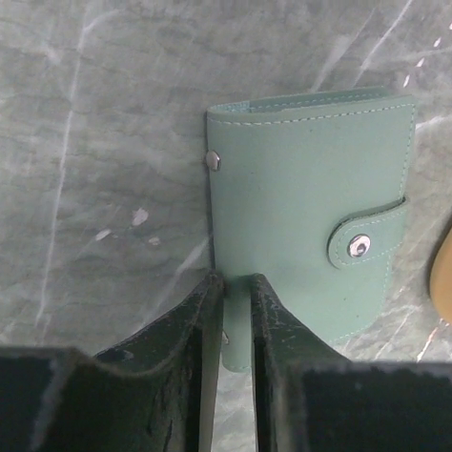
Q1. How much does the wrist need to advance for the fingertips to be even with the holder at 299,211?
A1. 0.5 inches

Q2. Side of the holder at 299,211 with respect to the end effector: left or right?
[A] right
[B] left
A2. A

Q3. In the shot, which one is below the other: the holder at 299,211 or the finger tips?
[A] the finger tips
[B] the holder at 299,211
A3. A

